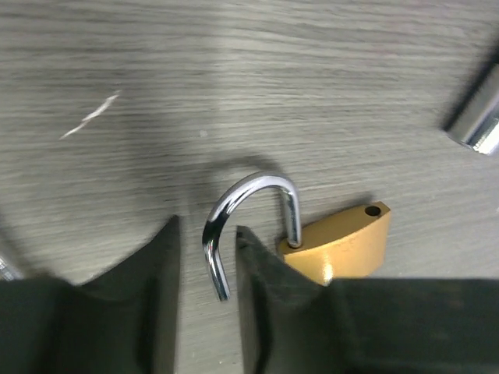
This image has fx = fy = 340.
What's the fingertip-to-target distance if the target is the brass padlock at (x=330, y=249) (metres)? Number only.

0.073

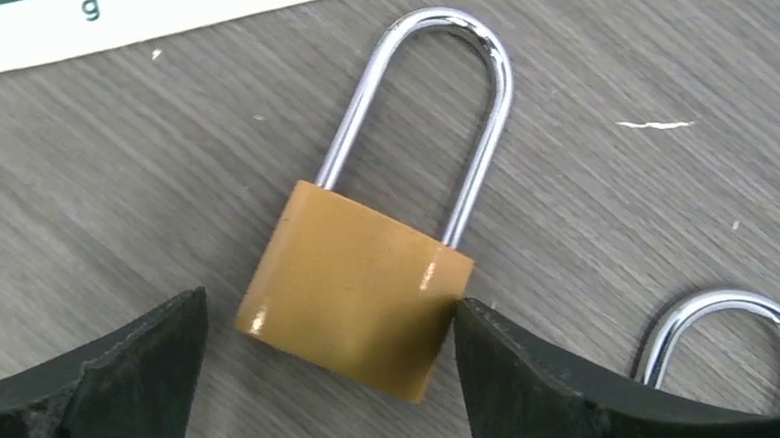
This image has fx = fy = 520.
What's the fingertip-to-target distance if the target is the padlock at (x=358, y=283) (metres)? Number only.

0.014

